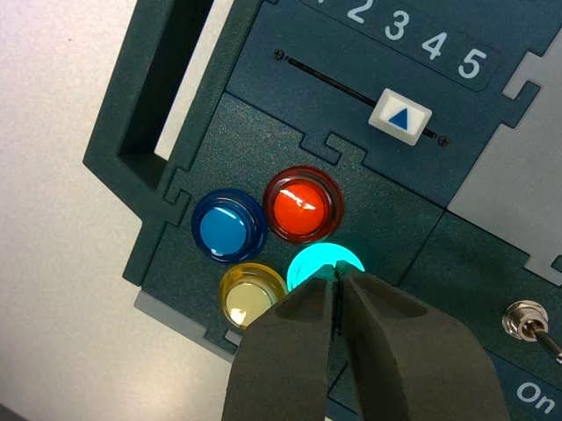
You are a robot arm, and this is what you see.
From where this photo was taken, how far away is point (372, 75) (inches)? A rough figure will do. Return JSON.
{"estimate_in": 5}

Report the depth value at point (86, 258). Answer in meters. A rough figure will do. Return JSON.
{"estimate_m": 0.29}

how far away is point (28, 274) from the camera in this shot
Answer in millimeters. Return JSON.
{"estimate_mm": 304}

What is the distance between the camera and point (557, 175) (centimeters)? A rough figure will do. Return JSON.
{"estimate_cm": 12}

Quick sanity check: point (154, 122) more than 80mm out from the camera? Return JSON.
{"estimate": true}

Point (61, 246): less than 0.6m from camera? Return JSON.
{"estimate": true}

